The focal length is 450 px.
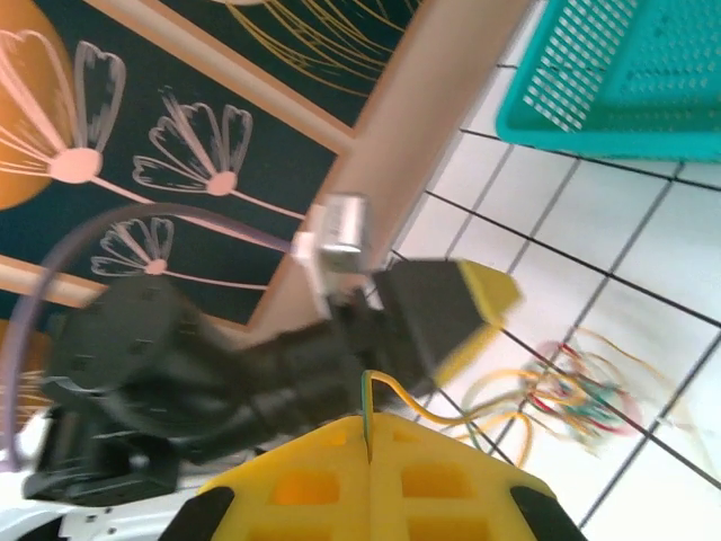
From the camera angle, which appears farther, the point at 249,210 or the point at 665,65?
the point at 249,210

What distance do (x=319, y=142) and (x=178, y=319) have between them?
1.666 feet

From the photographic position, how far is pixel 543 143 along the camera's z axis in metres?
0.389

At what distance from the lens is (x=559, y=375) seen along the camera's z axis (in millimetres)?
417

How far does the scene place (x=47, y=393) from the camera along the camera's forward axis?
18.6 cm

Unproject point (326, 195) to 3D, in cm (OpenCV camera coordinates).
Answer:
(-5.2, -12.2, 68.1)

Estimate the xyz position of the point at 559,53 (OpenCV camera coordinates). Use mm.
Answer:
(200, -222, 442)

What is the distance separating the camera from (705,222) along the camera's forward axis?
14.32 inches

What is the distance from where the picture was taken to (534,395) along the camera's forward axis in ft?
1.409

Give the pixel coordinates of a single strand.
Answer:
[397, 391]

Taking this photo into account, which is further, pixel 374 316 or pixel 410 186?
pixel 410 186

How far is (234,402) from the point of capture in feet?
0.718

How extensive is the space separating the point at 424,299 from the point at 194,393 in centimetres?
11.3

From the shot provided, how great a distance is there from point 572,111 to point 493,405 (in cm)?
31.7

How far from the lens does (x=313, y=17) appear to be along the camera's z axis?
1.887ft

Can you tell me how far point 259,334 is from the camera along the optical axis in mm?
731

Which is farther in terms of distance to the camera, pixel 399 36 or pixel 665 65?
pixel 399 36

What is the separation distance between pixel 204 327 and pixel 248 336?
541 mm
